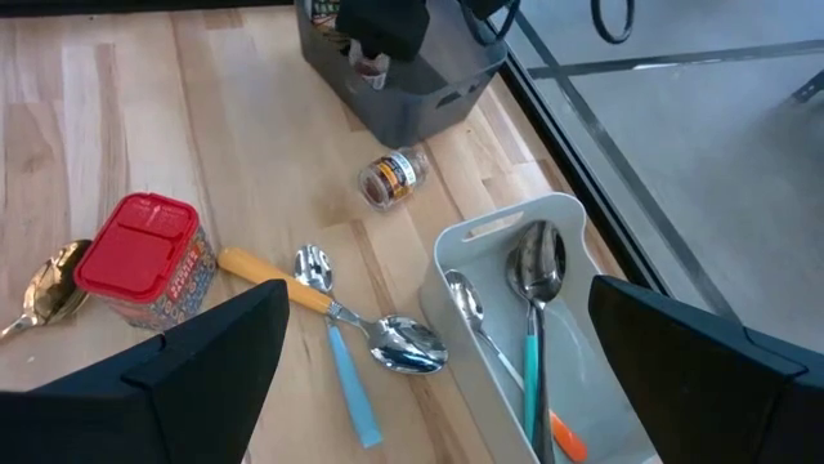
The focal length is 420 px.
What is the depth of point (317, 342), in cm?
31.7
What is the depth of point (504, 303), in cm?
35.9
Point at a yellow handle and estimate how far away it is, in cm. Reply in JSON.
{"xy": [238, 262], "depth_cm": 32.1}
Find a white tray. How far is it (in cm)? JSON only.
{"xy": [587, 400], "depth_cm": 33.5}
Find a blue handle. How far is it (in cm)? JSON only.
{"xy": [365, 423], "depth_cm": 28.4}
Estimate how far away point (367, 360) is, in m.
0.318
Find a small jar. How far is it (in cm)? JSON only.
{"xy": [393, 174], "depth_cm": 35.8}
